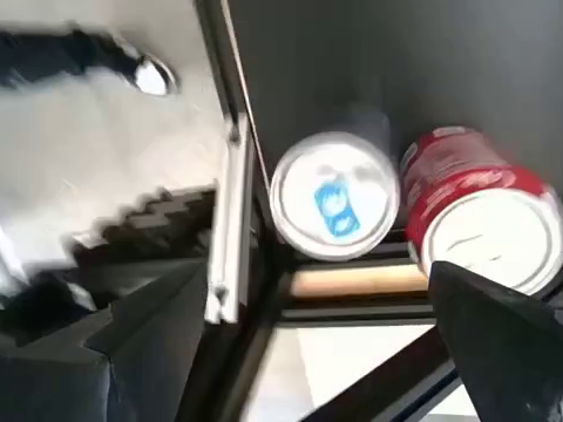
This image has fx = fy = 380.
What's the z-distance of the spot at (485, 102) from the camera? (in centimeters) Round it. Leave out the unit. 25
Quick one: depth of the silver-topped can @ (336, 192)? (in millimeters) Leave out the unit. 183
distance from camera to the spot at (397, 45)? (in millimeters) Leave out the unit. 250
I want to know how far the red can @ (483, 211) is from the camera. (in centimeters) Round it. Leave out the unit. 16
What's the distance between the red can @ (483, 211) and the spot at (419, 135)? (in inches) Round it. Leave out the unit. 5
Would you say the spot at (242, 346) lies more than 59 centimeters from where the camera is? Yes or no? no
